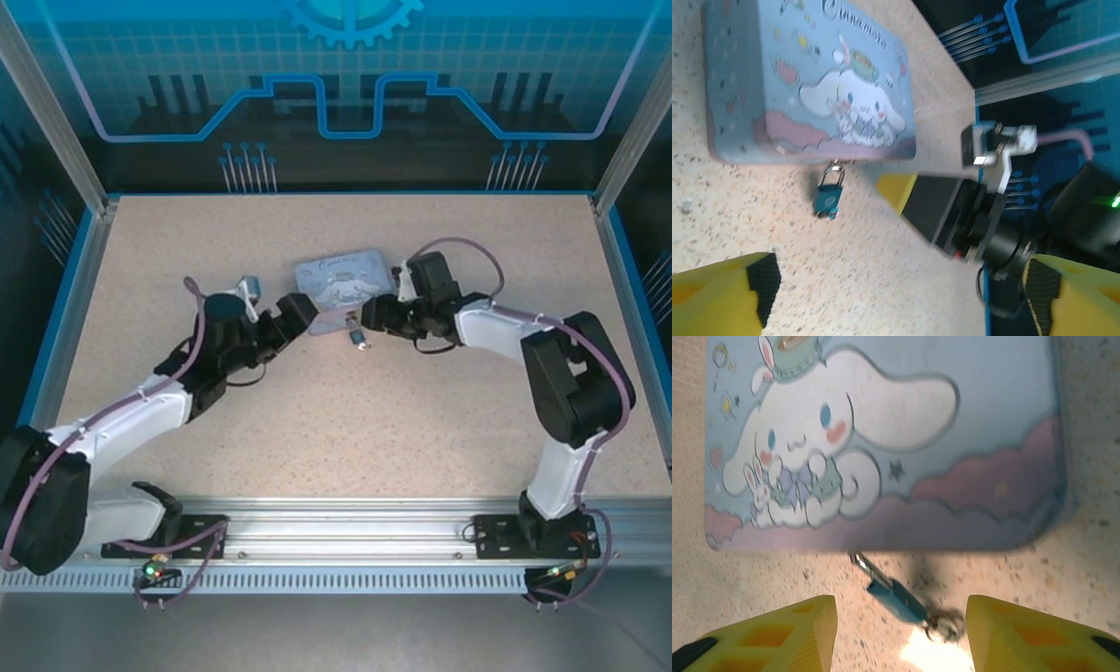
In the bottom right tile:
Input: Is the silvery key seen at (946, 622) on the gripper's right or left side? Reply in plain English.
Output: To grasp the silvery key seen at (946, 622), the jaws have to slide right.
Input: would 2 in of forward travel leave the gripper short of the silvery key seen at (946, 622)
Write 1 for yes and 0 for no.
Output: 0
